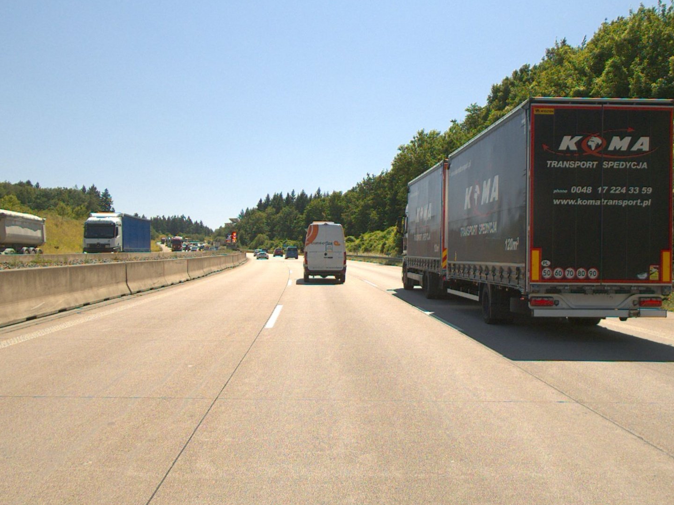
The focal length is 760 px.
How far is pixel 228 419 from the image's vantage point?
698cm

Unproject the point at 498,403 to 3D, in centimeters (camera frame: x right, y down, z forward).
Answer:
(166, 147, 778)

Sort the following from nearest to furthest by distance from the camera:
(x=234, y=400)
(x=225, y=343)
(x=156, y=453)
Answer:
1. (x=156, y=453)
2. (x=234, y=400)
3. (x=225, y=343)

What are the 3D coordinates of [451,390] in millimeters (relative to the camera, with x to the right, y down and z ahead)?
(1285, 1476, 8549)

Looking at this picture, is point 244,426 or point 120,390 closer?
point 244,426

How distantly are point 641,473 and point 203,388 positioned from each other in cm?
471

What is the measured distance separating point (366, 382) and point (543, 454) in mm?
3400

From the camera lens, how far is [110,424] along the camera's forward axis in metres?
6.74

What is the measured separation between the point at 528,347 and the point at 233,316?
7.55 metres

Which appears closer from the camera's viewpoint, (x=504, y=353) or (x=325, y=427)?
(x=325, y=427)

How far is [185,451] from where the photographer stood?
5.83 metres

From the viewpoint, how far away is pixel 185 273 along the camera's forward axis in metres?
35.9

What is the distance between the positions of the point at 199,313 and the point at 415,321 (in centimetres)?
527

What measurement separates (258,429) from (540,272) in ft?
23.7

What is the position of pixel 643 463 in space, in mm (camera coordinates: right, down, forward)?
(2292, 1506, 5692)

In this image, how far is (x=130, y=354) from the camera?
36.8 feet

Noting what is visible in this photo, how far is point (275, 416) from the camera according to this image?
7131mm

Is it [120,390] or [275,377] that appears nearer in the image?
[120,390]

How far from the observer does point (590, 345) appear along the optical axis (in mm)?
12838

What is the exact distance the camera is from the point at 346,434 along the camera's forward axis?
6.40 metres

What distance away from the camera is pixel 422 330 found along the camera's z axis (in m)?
15.0

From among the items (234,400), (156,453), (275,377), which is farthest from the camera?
(275,377)

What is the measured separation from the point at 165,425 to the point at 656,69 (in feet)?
116
